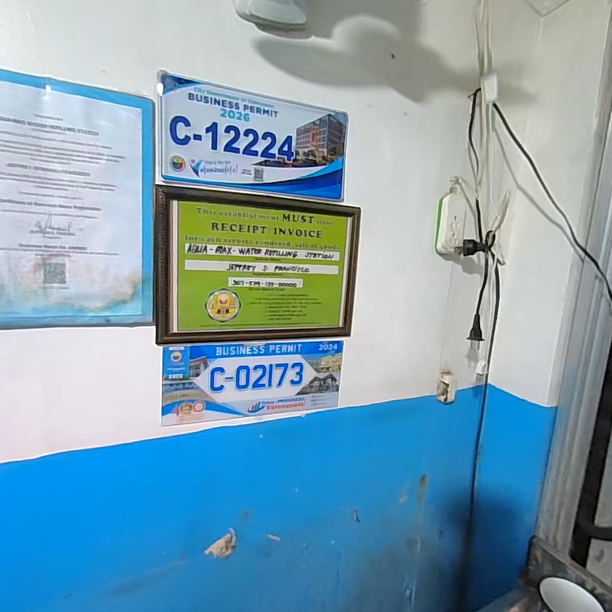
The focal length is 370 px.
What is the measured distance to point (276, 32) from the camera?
1.756ft

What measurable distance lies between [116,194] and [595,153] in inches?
31.41

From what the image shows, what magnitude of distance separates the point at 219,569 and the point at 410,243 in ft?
2.217

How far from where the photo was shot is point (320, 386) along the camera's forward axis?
0.663 metres

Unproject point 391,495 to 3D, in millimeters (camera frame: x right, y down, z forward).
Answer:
(181, 401, 775)

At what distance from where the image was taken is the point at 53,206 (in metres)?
0.462

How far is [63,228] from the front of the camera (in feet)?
1.539

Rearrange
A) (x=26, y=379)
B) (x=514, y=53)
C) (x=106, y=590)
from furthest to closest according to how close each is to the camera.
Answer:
(x=514, y=53) > (x=106, y=590) > (x=26, y=379)

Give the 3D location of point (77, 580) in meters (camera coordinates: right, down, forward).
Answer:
(-0.352, 0.422, 0.564)

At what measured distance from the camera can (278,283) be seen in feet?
1.952

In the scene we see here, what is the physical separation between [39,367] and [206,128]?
396 mm

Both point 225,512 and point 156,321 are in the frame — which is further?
point 225,512

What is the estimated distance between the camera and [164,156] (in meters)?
0.499

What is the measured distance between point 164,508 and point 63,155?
1.787 feet

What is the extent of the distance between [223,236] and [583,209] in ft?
2.139

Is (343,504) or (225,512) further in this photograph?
(343,504)

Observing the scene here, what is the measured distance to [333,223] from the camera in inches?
24.08

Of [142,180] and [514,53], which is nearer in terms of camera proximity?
[142,180]

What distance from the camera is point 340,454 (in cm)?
70.4

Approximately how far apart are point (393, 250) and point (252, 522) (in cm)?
55.2

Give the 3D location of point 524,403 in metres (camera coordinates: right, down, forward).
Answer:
(0.465, 0.207, 0.779)

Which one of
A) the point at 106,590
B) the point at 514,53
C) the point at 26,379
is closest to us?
the point at 26,379

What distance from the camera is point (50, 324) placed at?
0.479 m
